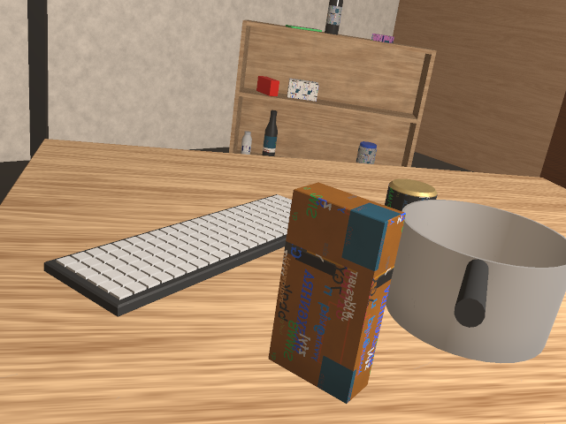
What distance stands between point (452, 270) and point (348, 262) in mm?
162

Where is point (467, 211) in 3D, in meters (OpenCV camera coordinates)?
(0.245, -0.001, 0.739)

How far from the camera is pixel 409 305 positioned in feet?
2.05

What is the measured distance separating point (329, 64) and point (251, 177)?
64.48 inches

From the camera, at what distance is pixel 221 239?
76.0 cm

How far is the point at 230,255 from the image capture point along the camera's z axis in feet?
2.37

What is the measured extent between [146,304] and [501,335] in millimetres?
378

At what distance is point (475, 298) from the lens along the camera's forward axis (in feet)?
1.33

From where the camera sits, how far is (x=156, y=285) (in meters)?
0.63

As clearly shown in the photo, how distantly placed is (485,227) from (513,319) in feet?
0.63

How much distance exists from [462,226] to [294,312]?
1.094 feet

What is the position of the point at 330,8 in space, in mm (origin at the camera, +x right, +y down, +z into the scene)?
(204, -875, 2408)

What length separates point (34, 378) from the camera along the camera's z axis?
0.48 m

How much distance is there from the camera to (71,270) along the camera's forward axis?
634 mm

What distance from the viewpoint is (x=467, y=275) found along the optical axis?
1.617 feet

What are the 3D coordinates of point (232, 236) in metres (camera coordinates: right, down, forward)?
(-0.070, 0.033, 0.777)

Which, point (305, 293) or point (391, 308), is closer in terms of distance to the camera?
point (305, 293)

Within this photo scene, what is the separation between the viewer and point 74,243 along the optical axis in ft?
2.40

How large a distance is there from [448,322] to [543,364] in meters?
0.12
